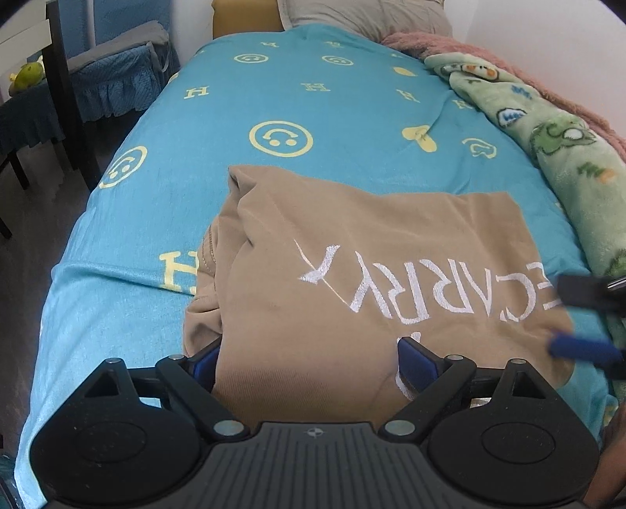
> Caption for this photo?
Gripper at a folded tan garment
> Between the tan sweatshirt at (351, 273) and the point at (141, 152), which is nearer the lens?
the tan sweatshirt at (351, 273)
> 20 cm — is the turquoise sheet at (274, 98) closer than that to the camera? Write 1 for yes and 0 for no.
0
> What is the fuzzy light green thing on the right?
It is a soft blanket with a colorful cartoon pattern.
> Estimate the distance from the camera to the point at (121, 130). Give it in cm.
94.4 cm
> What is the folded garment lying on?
It is lying on a bed with a blue sheet.
